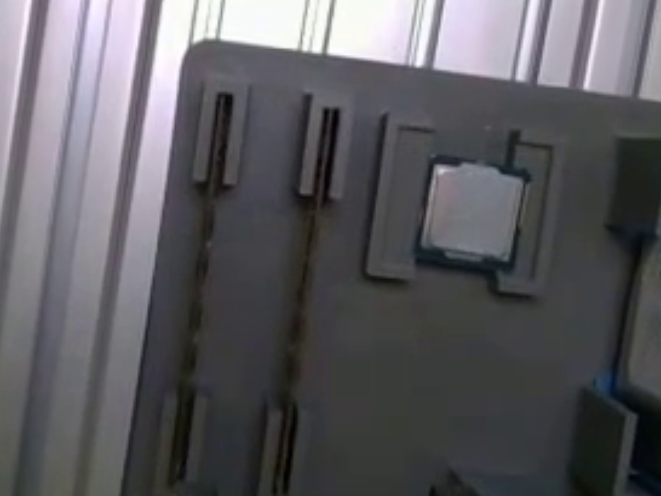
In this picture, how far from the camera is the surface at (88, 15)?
Approx. 13.1 in

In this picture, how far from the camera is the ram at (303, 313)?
Approx. 13.5 in

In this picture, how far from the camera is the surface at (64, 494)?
Approx. 13.8 in

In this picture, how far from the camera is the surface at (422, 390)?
Approx. 13.9 in

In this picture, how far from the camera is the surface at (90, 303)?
Approx. 13.5 in

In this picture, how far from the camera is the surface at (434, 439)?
Approx. 14.0 in

